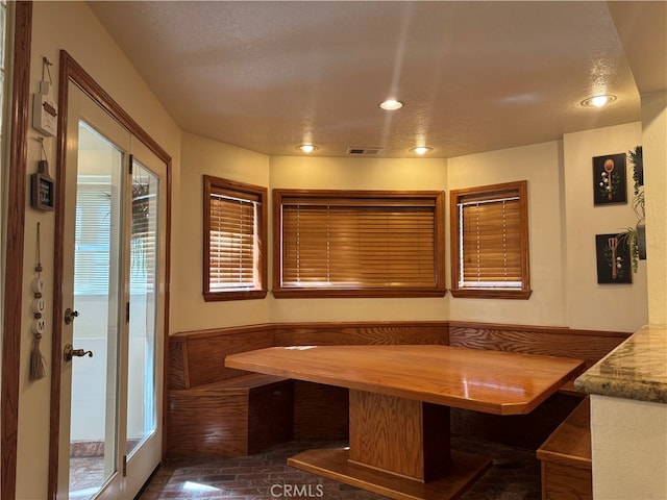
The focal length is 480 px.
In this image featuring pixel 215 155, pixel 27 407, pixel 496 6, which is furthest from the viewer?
pixel 215 155

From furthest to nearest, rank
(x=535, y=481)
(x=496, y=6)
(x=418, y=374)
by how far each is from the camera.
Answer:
(x=535, y=481)
(x=418, y=374)
(x=496, y=6)

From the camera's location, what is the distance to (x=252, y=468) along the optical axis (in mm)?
3156

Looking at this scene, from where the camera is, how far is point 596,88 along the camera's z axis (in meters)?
2.70

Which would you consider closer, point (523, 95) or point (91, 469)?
point (91, 469)

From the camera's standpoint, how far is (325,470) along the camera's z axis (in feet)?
9.57

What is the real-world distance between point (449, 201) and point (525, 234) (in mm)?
740

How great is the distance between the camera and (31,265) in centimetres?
152

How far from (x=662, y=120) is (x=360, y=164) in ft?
8.72

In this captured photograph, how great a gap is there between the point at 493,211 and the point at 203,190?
2.39 meters

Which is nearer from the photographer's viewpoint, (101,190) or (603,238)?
(101,190)

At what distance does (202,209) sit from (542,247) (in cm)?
268

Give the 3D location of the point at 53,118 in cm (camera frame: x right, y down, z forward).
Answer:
(-95, -45, 162)

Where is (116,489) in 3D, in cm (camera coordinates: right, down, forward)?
(-105, 116, 230)

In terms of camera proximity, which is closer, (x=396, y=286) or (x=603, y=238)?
(x=603, y=238)

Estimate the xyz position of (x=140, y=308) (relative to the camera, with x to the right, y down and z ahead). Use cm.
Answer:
(-111, 34, 274)

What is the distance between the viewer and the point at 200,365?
11.3 feet

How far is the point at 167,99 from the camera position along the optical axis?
2877 mm

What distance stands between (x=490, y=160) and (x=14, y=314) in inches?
142

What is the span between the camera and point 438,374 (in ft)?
8.05

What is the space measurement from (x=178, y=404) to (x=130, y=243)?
52.8 inches

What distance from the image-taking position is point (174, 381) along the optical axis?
3.33 m

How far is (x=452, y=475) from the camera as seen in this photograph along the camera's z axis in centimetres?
278
